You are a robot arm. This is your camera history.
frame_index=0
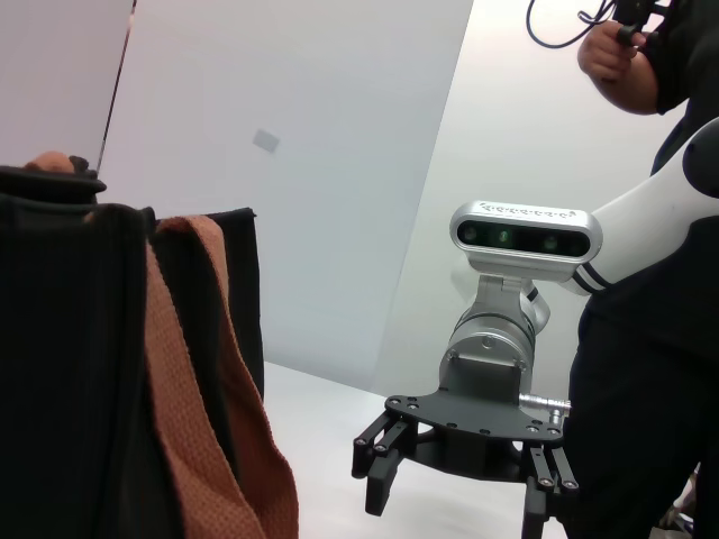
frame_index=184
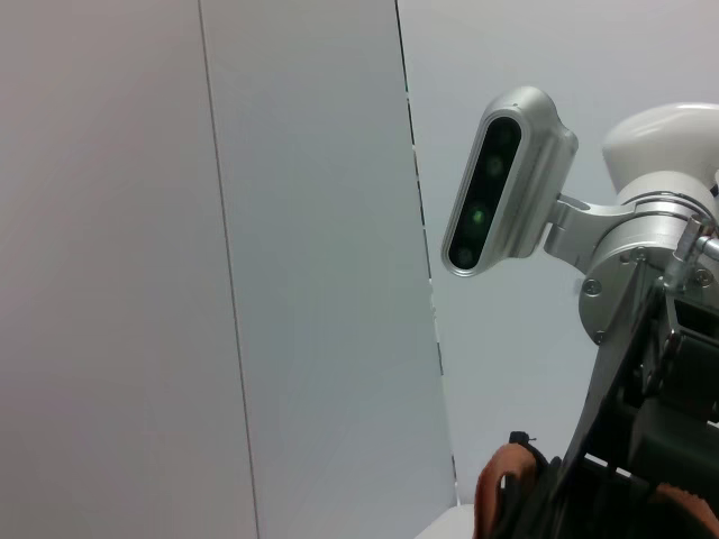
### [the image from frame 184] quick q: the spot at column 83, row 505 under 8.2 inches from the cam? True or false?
False

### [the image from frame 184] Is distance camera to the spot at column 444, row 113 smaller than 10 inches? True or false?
False

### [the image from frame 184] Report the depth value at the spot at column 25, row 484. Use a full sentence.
Measured from the camera, the spot at column 25, row 484 is 17.0 inches away.

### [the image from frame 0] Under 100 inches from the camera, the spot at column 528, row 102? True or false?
True

